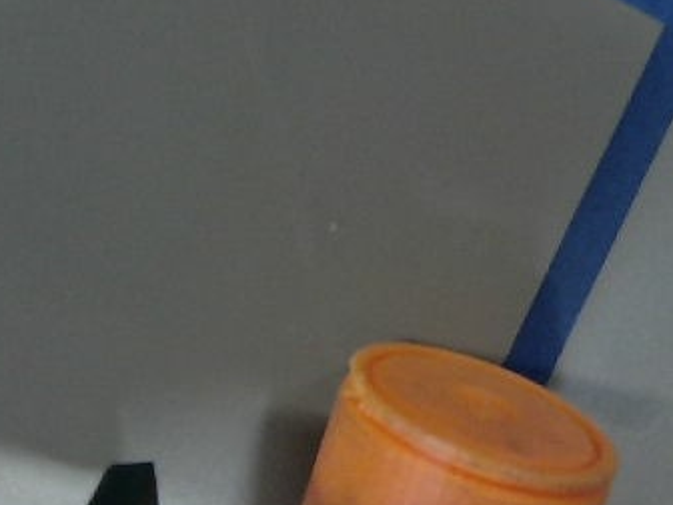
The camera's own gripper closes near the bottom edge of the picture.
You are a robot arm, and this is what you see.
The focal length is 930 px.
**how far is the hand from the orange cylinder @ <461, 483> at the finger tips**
The gap is 38 mm.

